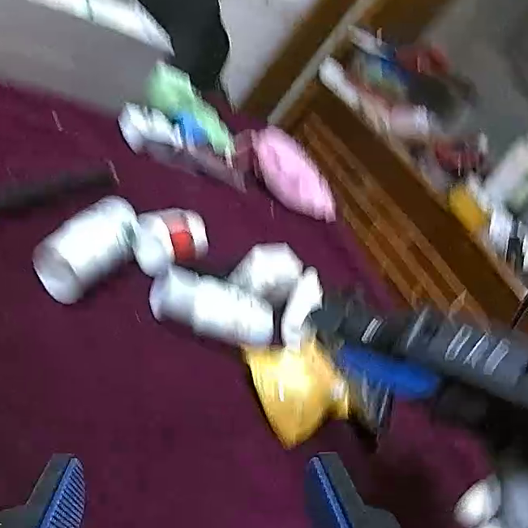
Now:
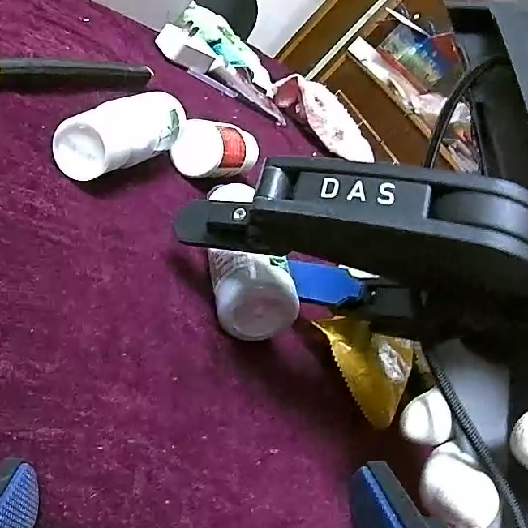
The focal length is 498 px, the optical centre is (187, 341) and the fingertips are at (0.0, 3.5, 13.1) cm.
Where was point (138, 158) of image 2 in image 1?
[105, 273]
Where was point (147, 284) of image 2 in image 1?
[122, 375]
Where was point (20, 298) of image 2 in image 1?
[32, 398]
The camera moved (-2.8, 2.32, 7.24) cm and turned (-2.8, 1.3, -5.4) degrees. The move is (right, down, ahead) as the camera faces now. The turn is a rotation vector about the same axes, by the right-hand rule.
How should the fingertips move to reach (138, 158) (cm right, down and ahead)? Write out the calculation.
Match in image 1: (105, 273)
Lens distortion: too large to triangulate
Depth by eye ≈ 22.7 cm
Right of the camera ≈ -2.4 cm
Down from the camera ≈ -8.8 cm
From the fingertips = (right, down, depth) - fingertips = (-2.4, -8.8, 22.7) - (0.0, 3.5, 13.1) = (-2.4, -12.3, 9.6) cm
Between the fingers? no
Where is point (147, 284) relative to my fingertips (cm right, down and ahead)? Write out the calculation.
Match in image 1: (122, 375)
Lens distortion: small
With the camera's turn undone = (122, 375) rotated by (2.8, -1.3, 5.4) degrees = (109, 344)
Parallax in y = 344 - 284 = 60 px
Pixels from centre = 344 - 341 = 3 px
Depth = (focal length * move down - pixels from centre * move ahead) / parallax = (498 * 2.32 - 3 * 7.24) / 60 = (1155.36 - 21.72) / 60 = 1133.64 / 60 = 18.9 cm
Right of the camera = (x - centre x) * depth / focal length = (147 - 187) * 18.9 / 498 = -1.5 cm
Down from the camera = (y - centre y) * depth / focal length = (284 - 341) * 18.9 / 498 = -2.2 cm
From the fingertips = (right, down, depth) - fingertips = (-1.5, -2.2, 18.9) - (0.0, 3.5, 13.1) = (-1.5, -5.7, 5.8) cm
Between the fingers? no
